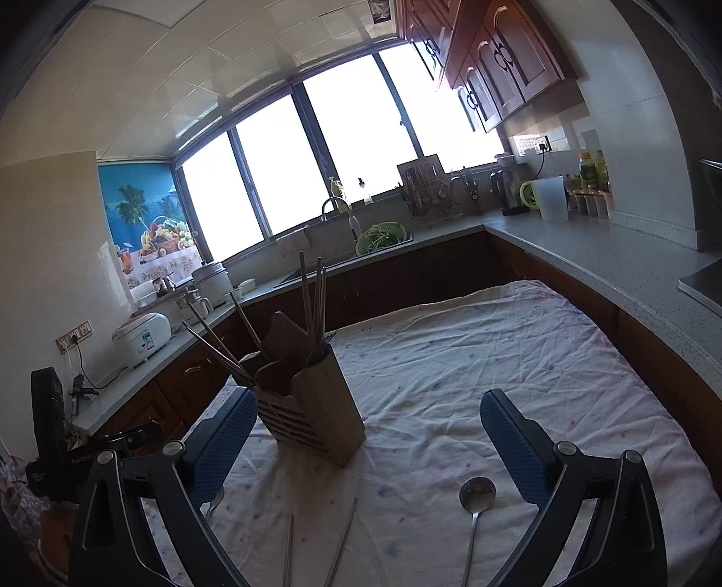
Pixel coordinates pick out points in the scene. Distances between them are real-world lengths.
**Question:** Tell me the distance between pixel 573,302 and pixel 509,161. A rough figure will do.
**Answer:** 151 centimeters.

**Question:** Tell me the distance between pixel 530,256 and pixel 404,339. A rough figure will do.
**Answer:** 48 centimeters.

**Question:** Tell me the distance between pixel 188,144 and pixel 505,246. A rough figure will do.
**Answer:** 267 centimeters.

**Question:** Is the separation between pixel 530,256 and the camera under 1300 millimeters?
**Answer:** Yes.

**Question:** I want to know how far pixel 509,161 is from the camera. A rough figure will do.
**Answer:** 151 centimeters.

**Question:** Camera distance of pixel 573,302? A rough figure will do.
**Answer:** 49 centimeters.

